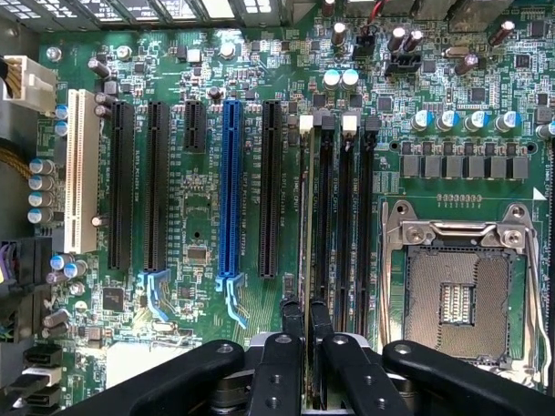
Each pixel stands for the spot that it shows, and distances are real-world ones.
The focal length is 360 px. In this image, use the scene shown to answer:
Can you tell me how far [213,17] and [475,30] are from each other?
133mm

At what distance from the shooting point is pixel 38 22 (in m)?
0.191

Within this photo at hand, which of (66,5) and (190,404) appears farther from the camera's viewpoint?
(66,5)

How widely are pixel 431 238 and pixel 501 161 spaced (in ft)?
0.163

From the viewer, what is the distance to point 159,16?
0.186m

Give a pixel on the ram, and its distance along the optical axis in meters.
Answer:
(307,216), 0.182 meters

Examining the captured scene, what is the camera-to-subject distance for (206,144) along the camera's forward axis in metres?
0.194

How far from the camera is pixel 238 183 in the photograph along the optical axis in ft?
0.611

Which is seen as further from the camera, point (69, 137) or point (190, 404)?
point (69, 137)

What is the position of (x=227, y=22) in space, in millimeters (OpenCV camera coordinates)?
(-27, -98, 189)

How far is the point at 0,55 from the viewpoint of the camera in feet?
0.615

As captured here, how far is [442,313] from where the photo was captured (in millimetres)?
180

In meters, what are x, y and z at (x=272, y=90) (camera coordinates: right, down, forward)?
(-0.002, -0.062, 0.191)

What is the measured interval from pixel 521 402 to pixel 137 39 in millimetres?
224

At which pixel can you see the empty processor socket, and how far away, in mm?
[458, 298], 179 mm

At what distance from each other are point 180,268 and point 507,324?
0.169m

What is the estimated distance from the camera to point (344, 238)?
183 millimetres

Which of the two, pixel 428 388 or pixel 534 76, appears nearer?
pixel 428 388

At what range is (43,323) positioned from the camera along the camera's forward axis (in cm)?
19.1
